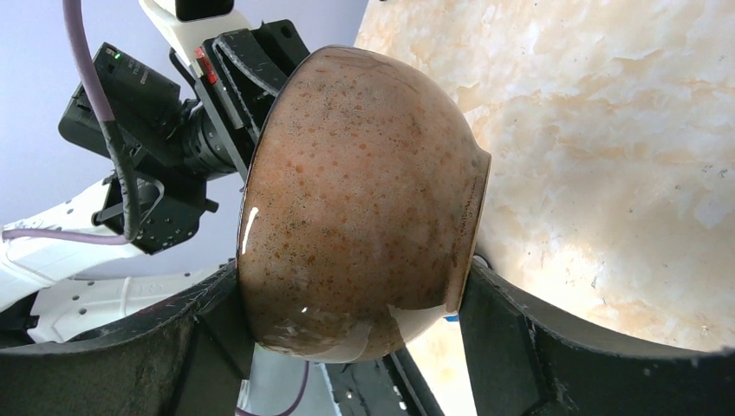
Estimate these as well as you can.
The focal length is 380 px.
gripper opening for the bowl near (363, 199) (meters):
0.071
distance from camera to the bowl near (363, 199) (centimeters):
10.4
